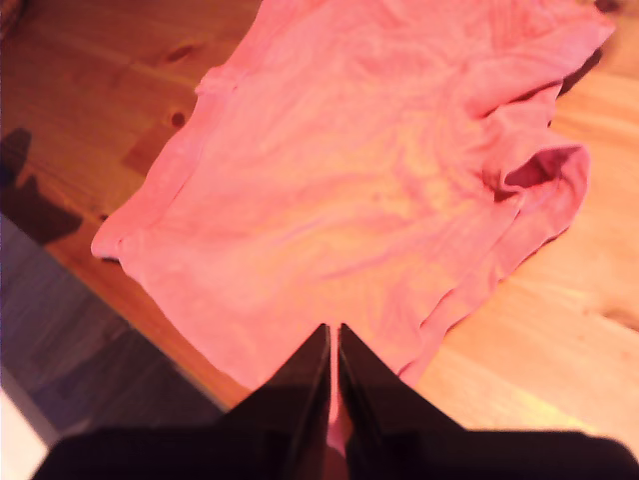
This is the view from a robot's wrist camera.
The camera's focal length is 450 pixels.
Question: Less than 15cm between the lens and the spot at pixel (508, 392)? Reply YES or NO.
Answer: NO.

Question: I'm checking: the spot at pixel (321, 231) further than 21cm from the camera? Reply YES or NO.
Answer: YES.

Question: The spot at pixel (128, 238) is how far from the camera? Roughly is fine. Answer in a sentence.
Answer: Its depth is about 30cm.

